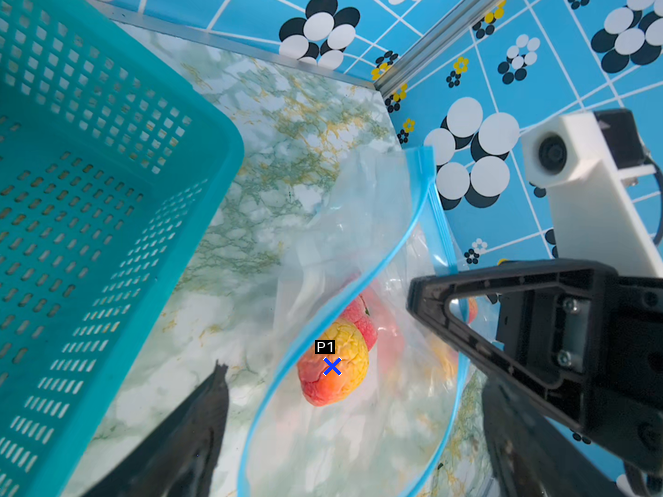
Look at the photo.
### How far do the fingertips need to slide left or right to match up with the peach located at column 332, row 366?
Left by 1.4cm

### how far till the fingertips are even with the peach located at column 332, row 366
~10.3cm

